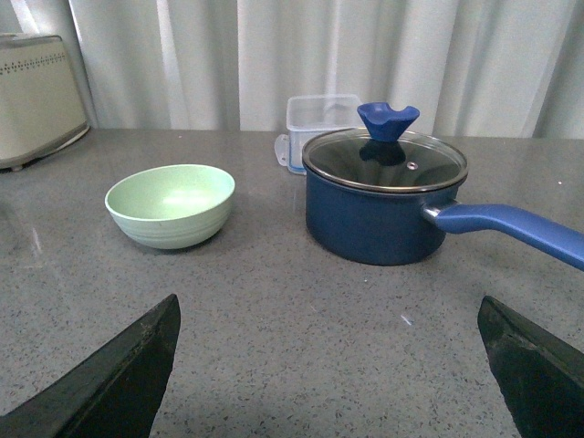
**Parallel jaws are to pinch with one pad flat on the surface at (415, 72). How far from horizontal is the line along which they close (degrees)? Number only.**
3

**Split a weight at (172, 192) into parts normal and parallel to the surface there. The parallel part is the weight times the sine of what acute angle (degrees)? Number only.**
61

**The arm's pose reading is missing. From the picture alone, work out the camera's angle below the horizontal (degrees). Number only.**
30

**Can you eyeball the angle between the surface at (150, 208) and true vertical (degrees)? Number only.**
36

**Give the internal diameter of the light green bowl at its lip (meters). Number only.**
0.125

